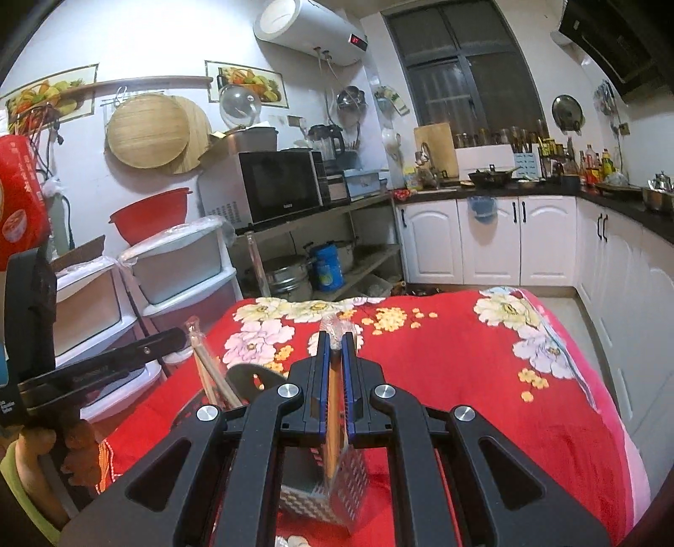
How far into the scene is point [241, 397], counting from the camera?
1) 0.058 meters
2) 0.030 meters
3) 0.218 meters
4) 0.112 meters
3) 0.218 meters
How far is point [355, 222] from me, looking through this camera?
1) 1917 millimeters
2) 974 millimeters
1) 1917 millimeters
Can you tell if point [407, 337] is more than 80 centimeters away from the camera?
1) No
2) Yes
1) No
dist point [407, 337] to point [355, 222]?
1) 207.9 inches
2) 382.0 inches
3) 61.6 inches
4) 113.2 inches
3) 61.6 inches
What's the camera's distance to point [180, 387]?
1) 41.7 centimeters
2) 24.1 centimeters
1) 41.7 centimeters
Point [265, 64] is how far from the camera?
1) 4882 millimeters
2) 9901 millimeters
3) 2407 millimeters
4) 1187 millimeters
4) 1187 millimeters
